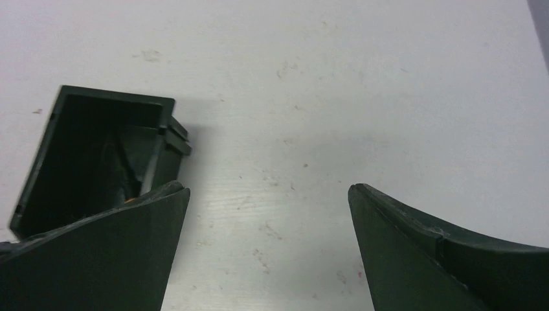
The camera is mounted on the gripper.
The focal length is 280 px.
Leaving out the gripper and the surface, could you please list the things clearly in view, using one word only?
Bin
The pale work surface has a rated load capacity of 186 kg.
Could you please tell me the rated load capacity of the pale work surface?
The pale work surface has a rated load capacity of 186 kg.
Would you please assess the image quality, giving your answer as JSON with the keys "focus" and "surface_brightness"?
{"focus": "slightly soft", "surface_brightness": "bright"}
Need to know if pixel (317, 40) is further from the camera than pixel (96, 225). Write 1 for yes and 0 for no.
1
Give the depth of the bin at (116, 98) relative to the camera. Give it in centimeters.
27.1 cm
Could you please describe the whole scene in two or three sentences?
A dark, open-topped plastic bin sits on the left side of a pale, scuffed surface. The two dark jaws of the gripper reach in from the bottom left and bottom right, with the left one covering part of the bin. Most of the rest of the surface is empty.
